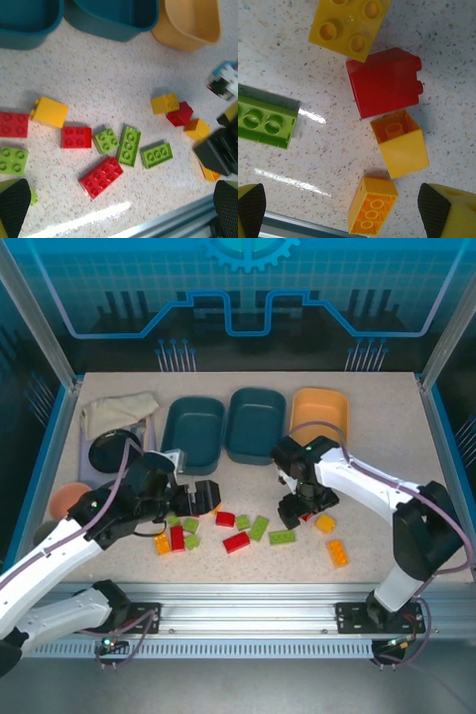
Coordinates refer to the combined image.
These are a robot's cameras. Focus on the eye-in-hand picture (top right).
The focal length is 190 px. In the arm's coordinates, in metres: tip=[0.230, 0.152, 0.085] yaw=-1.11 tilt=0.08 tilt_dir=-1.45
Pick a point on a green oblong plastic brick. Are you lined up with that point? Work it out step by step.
Green oblong plastic brick: at (251, 118)
Where the gripper would land: (334, 119)
Error right in the image: about -0.063 m
Error up in the image: about 0.008 m
Image right, in the arm's axes = (cos(yaw), sin(yaw)) = (cos(-1.11), sin(-1.11)) = (0.445, -0.896)
Image up, in the arm's axes = (-sin(yaw), cos(yaw)) = (0.896, 0.445)
Move = error right * image right + error up * image up = -0.063 * (0.445, -0.896) + 0.008 * (0.896, 0.445) = (-0.021, 0.060) m
Target = tip + move = (0.230, 0.152) + (-0.021, 0.060) = (0.209, 0.212) m
Length of the move = sqrt((-0.021)^2 + 0.060^2) = 0.064 m
Lined up (within 0.02 m)? 0.064 >= 0.02, so no
